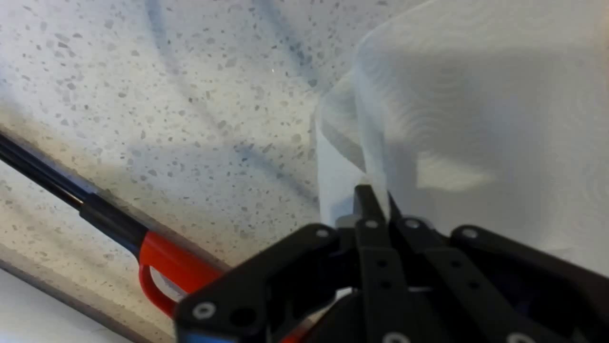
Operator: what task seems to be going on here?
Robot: the gripper seems to be handling the thin white sheet or bag on the counter.
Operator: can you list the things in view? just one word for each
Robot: gripper, sheet, lighter, countertop
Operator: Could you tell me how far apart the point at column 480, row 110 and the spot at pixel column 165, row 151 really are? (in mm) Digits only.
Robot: 177
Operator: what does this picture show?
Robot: a black gripper is over a speckled countertop, next to a thin, translucent white sheet or bag and a red and black tool with a long black barrel.
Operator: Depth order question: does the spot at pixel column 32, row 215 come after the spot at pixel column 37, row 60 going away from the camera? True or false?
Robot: true
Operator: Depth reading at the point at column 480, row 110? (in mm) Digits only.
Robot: 194
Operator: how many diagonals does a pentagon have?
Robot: a pentagon has five diagonals.
